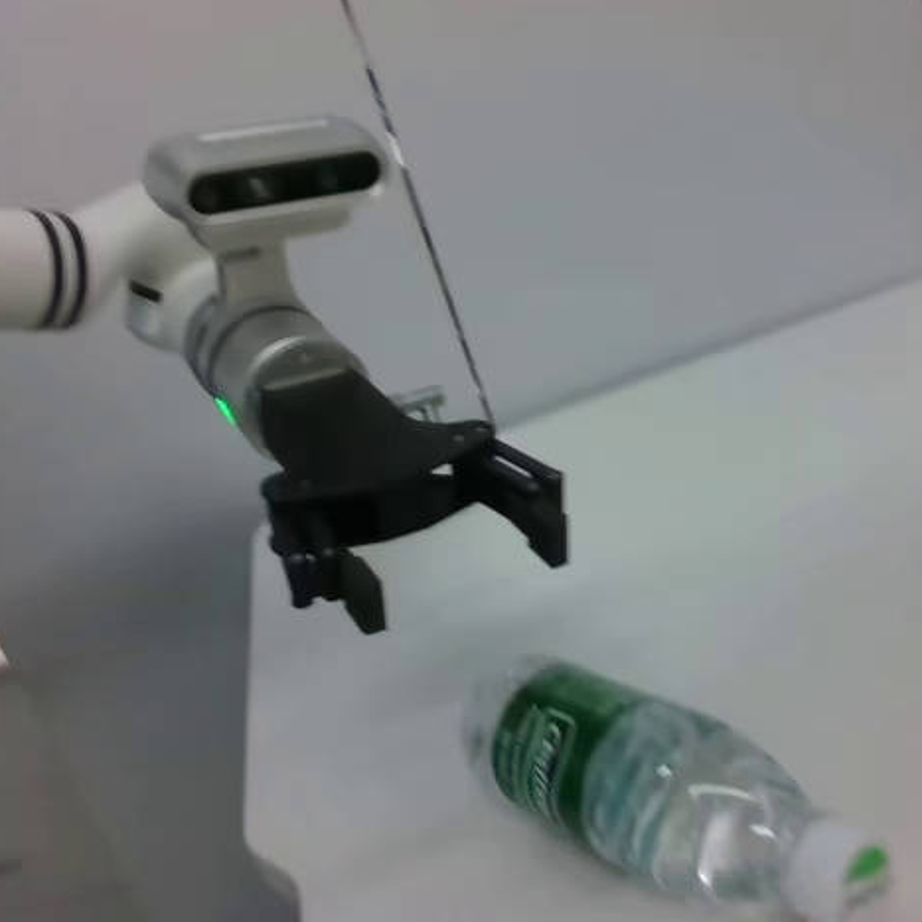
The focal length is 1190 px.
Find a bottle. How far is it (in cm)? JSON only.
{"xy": [642, 778], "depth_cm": 41.2}
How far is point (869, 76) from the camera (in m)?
0.90
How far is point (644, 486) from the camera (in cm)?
75.7
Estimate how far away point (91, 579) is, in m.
0.91
